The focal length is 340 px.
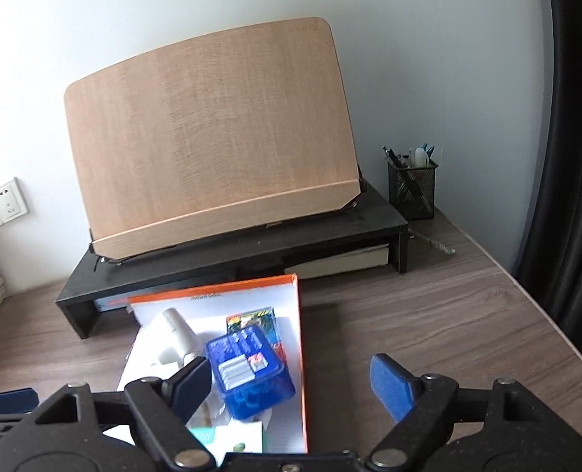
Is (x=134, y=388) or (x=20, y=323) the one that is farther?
(x=20, y=323)

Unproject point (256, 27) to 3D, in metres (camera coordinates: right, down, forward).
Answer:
(-0.045, -0.284, 0.390)

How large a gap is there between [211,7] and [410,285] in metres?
0.513

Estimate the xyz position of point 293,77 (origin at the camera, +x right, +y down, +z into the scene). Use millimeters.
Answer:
(3, -211, 410)

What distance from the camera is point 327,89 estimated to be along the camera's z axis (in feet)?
1.370

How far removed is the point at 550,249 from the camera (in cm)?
63.1

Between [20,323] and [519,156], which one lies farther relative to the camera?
[519,156]

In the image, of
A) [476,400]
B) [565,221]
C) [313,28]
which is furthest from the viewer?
[565,221]

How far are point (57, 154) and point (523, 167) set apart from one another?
3.168 ft

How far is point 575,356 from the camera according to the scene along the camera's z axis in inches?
10.10

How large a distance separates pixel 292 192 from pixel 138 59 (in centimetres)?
28.8

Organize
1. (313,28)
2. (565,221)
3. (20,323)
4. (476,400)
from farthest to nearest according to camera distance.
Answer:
(565,221) > (20,323) > (313,28) > (476,400)

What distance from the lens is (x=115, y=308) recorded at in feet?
1.552

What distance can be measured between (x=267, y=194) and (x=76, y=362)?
0.357 metres

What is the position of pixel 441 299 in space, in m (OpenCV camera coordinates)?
(0.186, 0.074, 0.383)

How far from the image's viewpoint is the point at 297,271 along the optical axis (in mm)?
444

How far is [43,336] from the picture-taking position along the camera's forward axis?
0.439 m

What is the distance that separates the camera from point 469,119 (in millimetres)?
572

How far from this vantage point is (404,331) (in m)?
0.350

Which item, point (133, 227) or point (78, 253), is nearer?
point (133, 227)

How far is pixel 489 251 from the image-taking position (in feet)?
2.386

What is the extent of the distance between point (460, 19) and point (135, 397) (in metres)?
0.701

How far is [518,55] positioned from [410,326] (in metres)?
0.615
